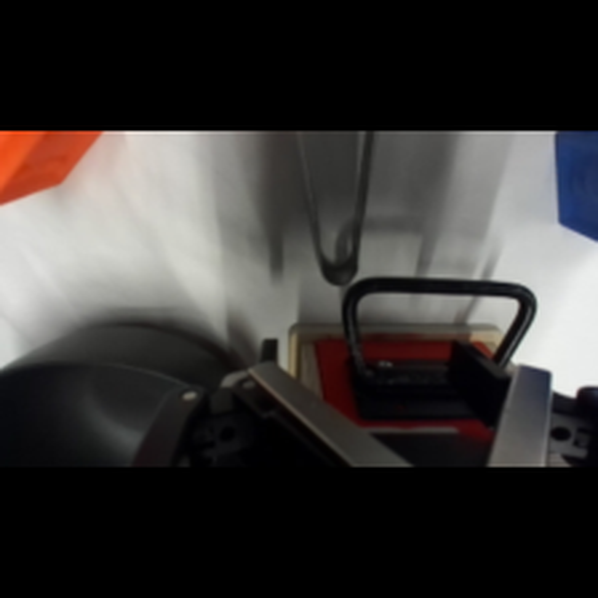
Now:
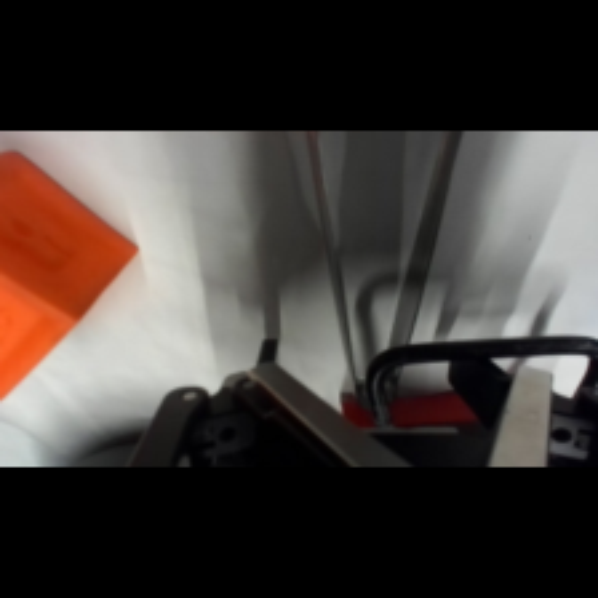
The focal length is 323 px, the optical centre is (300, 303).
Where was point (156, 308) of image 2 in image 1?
[134, 177]
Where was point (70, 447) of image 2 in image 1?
[51, 341]
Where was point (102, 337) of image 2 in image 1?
[84, 210]
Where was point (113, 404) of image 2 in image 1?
[93, 290]
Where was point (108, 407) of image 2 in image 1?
[88, 293]
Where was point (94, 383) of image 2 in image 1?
[76, 263]
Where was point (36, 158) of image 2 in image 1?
out of view
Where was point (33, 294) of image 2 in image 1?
out of view
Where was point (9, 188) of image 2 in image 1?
out of view
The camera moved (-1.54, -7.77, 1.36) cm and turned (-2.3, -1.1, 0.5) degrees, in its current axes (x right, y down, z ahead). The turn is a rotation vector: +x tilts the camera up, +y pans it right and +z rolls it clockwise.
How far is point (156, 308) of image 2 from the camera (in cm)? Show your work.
In image 1: (134, 177)
Lens distortion: small
Without the rotation = (134, 177) rotated by (2.3, 1.1, -0.5) degrees = (138, 165)
Parallax in y = 165 - 308 = -143 px
Pixels from centre = 165 - 303 = -138 px
Depth = (focal length * move down - pixels from centre * move ahead) / parallax = (323 * (-7.77) - (-138) * 1.36) / (-143) = (-2509.71 - (-187.68)) / (-143) = -2322.03 / (-143) = 16.2 cm
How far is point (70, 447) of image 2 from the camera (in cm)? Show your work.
In image 1: (51, 341)
Lens distortion: small
Without the rotation = (51, 341) rotated by (2.3, 1.1, -0.5) degrees = (62, 330)
Parallax in y = 330 - 447 = -117 px
Pixels from centre = 330 - 303 = 27 px
Depth = (focal length * move down - pixels from centre * move ahead) / parallax = (323 * (-7.77) - 27 * 1.36) / (-117) = (-2509.71 - 36.72) / (-117) = -2546.43 / (-117) = 21.8 cm
